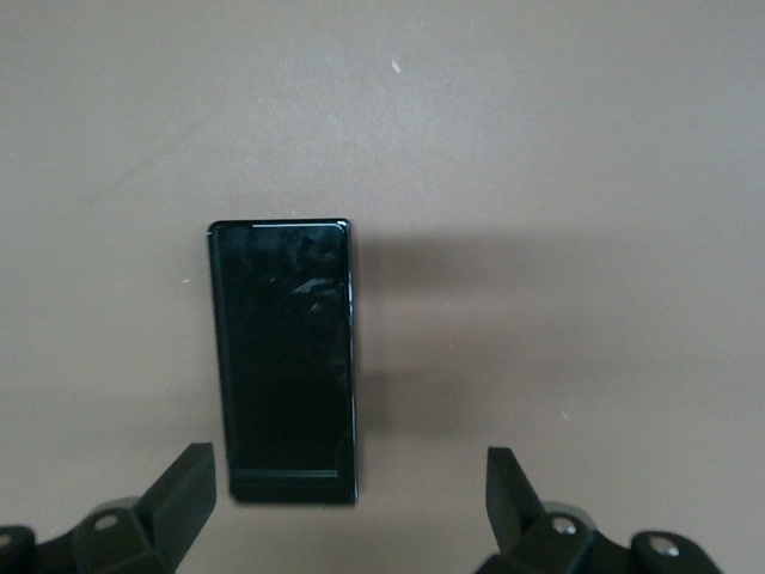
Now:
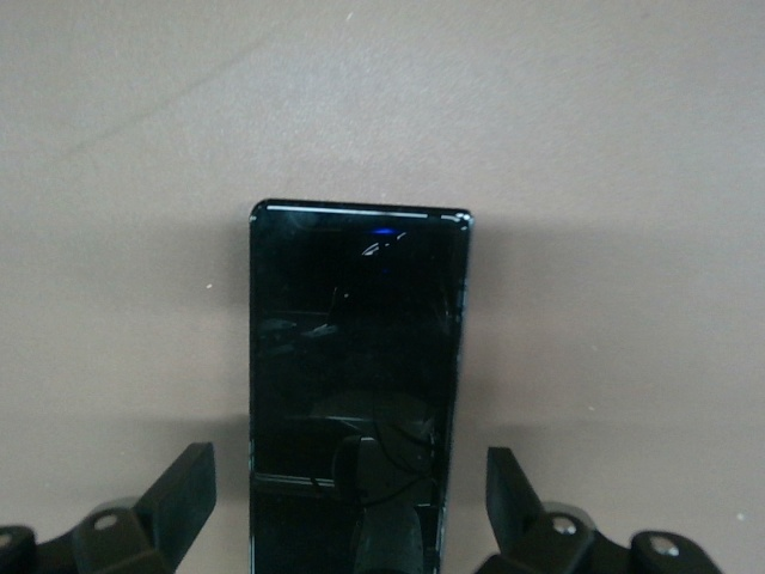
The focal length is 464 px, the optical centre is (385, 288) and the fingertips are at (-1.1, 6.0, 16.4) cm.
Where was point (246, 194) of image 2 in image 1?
[205, 218]
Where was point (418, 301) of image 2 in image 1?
[327, 292]
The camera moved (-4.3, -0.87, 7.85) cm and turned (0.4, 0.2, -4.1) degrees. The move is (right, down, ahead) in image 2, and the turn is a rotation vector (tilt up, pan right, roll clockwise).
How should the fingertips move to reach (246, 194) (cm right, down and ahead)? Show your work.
In image 1: (205, 218)
Lens distortion: small, but the point shifts too little to triangulate reliably
Depth by eye ≈ 15.3 cm
Right of the camera = (x − centre x) × depth ÷ focal length = (246 − 385) × 15.3 ÷ 464 = -4.6 cm
Down from the camera = (y − centre y) × depth ÷ focal length = (194 − 288) × 15.3 ÷ 464 = -3.1 cm
From the fingertips = (right, down, depth) − fingertips = (-4.6, -3.1, 15.3) − (-1.1, 6.0, 16.4) = (-3.5, -9.1, -1.1) cm
If I closed now, would that point be between the fingertips? no
